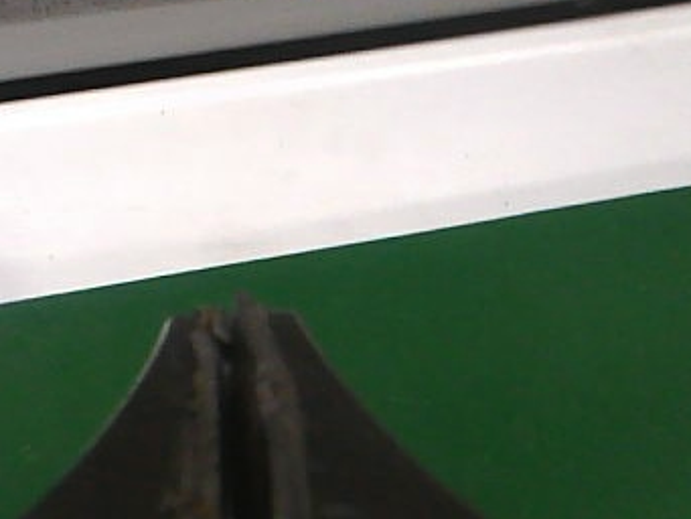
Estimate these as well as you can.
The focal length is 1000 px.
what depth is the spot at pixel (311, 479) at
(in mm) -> 78
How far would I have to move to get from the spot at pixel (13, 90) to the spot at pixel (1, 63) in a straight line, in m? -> 0.022
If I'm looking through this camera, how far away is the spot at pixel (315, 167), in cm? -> 48.6
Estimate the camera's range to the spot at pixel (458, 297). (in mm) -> 363
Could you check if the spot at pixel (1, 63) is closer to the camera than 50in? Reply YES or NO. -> YES.
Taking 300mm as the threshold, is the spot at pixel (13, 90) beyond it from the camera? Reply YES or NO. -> YES.
